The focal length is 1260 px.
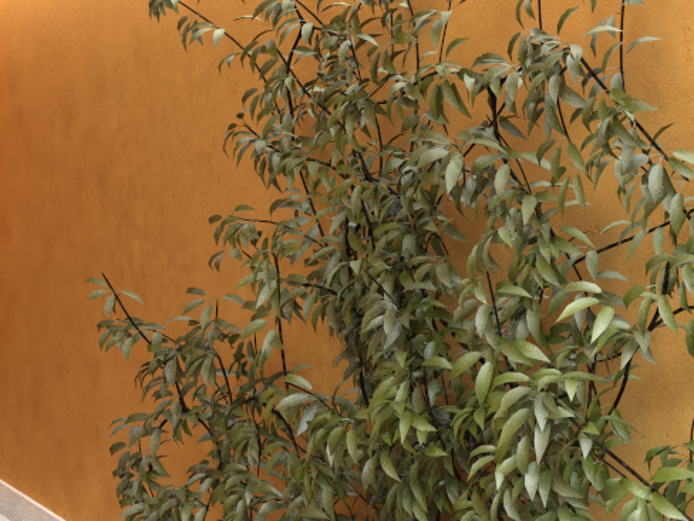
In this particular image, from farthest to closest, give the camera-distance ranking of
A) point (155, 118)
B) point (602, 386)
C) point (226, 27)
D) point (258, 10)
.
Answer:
point (155, 118) → point (226, 27) → point (258, 10) → point (602, 386)

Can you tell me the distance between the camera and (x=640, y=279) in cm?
265

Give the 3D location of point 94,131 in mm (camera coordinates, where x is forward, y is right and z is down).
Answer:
(4853, -983, -501)

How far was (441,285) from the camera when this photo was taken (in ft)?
8.53

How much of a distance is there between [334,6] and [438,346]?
1177mm

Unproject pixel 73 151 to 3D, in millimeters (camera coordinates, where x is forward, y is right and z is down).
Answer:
(5025, -1105, -438)

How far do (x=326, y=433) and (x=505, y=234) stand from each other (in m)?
0.72

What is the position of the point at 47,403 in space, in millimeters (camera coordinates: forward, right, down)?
(5296, -1262, 602)

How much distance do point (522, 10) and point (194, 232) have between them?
1.67 meters

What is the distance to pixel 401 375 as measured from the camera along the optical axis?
8.28 feet

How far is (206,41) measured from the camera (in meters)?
4.11

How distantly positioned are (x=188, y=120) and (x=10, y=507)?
2.31 meters

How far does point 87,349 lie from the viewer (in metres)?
4.95

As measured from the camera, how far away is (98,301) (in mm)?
4852

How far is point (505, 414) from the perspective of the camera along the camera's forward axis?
7.74 ft

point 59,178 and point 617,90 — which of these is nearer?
point 617,90

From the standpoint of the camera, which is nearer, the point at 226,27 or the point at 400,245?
the point at 400,245

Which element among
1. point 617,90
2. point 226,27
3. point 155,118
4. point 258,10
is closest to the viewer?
point 617,90

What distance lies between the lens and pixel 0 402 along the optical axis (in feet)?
18.9

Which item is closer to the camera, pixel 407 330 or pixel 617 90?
pixel 617 90

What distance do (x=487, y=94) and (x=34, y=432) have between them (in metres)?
3.14

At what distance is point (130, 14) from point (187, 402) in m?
1.44

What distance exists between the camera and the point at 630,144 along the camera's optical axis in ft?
7.30
